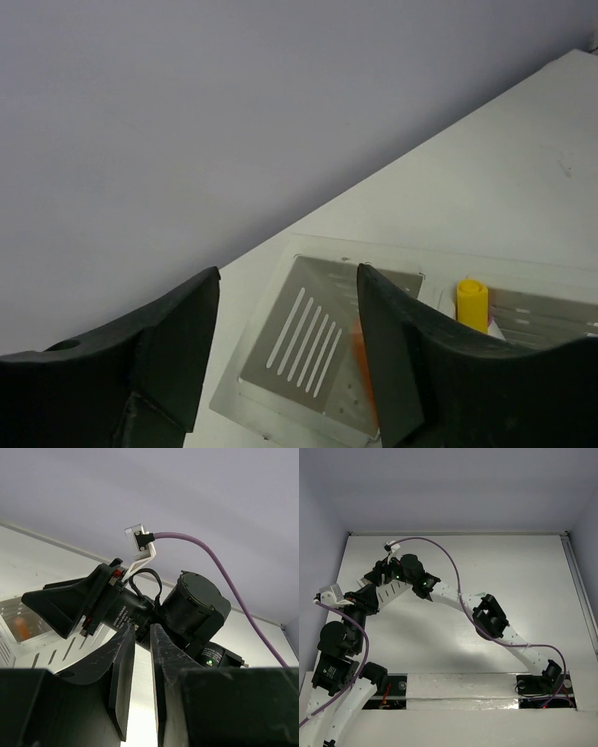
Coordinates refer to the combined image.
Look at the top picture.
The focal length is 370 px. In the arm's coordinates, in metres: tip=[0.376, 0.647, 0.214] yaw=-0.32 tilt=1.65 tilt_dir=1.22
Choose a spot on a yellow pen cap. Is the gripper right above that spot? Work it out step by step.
Yellow pen cap: at (473, 304)
Where the gripper would land: (385, 408)
Error right in the picture ≈ 0.066 m
Error up in the picture ≈ -0.006 m, ignoring height (the point only appears above the landing spot because of the viewpoint)
Picture right, in the arm's axes = (cos(yaw), sin(yaw)) = (cos(-0.32), sin(-0.32)) = (0.949, -0.315)
Picture up, in the arm's axes = (-sin(yaw), cos(yaw)) = (0.315, 0.949)
Move = error right · picture right + error up · picture up = 0.066 · (0.949, -0.315) + (-0.006) · (0.315, 0.949) = (0.061, -0.026) m
New position = tip + move = (0.376, 0.647) + (0.061, -0.026) = (0.437, 0.621) m
Distance to move = √(0.061² + (-0.026)²) = 0.066 m
Lined up (within 0.02 m)? 0.066 ≥ 0.02, so no
